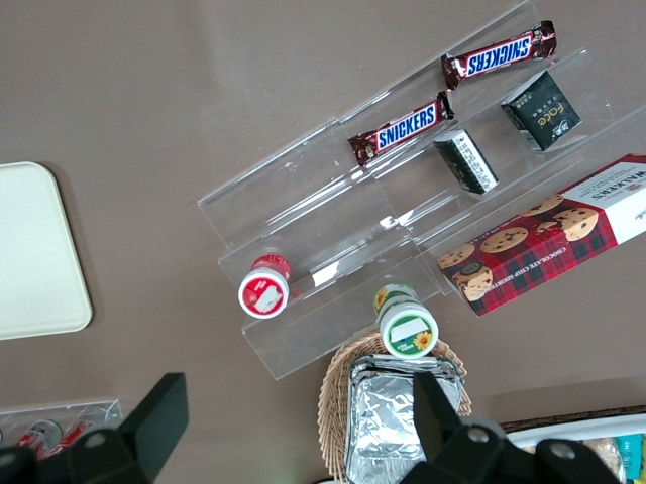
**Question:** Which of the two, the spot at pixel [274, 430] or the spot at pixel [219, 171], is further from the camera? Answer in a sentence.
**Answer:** The spot at pixel [274, 430] is farther.

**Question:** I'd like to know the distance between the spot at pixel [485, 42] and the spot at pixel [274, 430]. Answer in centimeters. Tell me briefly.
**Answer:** Straight line: 65.0 cm.

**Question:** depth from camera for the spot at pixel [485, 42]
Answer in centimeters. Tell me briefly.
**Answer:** 52.0 cm or so.

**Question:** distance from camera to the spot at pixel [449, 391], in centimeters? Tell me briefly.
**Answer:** 56.1 cm or so.

